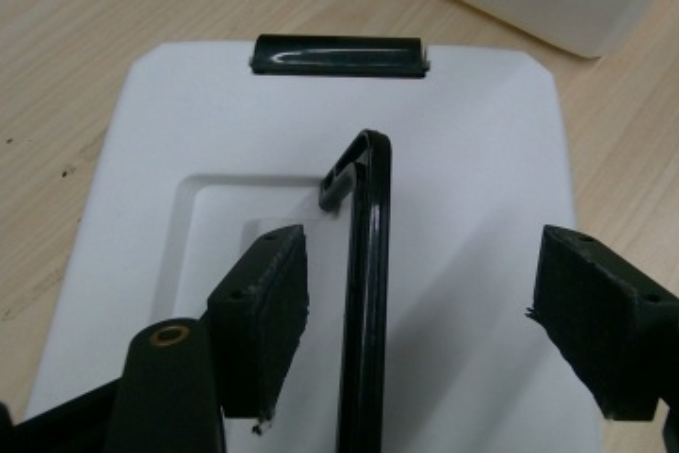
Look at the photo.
Which would a lidar pulse from the camera bounce back from later: the black clip or the raised black handle?
A. the black clip B. the raised black handle
A. the black clip
In a NumPy image array indexed as img[row, col] with row 0 at the top, is the row index of the black clip larger than that of the raised black handle?
A. no B. yes
A. no
